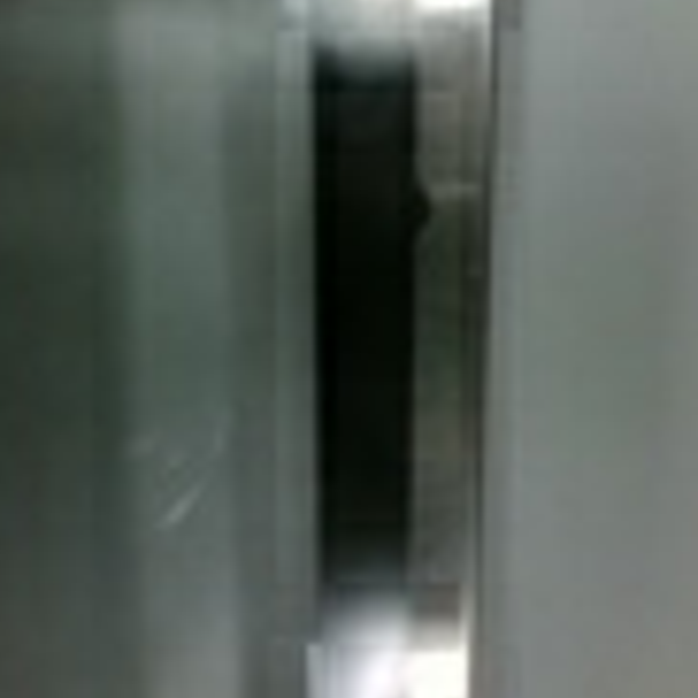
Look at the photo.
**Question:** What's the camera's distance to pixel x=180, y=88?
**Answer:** 20.6 centimetres

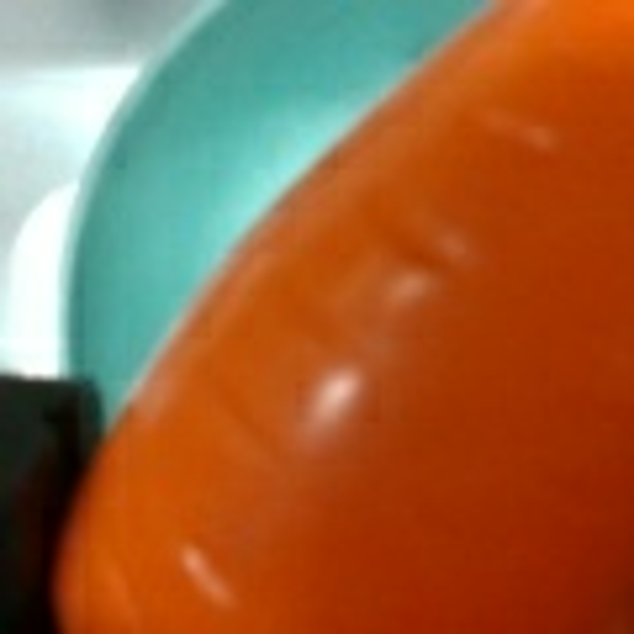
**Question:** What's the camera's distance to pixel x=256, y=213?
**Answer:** 15.3 centimetres

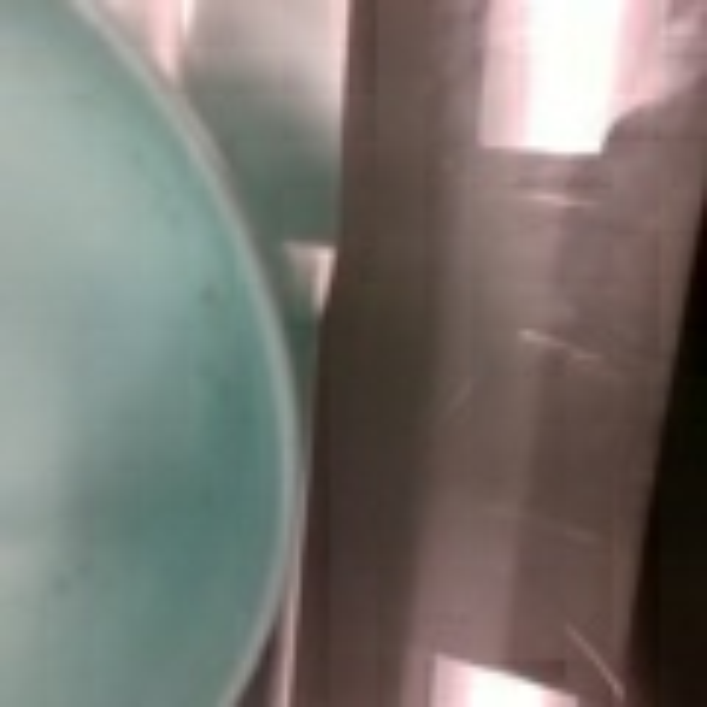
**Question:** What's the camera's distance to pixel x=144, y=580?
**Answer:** 14.4 centimetres

